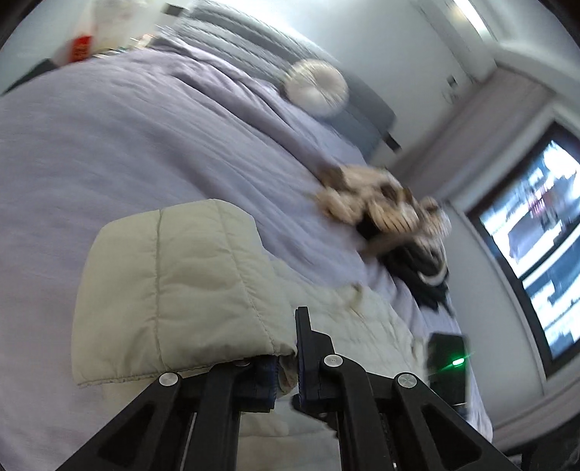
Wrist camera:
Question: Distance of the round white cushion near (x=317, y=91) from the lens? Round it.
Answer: 1.22 m

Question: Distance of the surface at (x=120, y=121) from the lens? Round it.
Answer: 0.35 m

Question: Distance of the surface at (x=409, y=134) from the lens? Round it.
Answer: 1.85 m

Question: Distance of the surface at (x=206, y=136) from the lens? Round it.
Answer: 0.53 m

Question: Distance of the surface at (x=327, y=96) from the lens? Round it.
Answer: 1.25 m

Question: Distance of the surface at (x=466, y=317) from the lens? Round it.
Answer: 1.14 m

